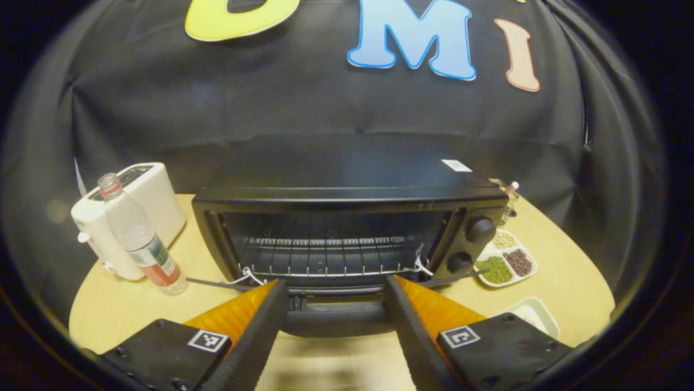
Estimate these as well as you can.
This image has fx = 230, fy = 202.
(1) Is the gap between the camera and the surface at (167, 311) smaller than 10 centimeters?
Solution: No.
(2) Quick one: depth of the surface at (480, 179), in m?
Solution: About 0.248 meters.
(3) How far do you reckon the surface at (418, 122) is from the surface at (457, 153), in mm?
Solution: About 165 millimeters.
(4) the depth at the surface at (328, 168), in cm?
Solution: About 25.6 centimeters.
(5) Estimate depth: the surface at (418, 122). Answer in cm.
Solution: About 51.0 centimeters.
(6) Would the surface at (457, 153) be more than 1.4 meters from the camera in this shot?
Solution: No.
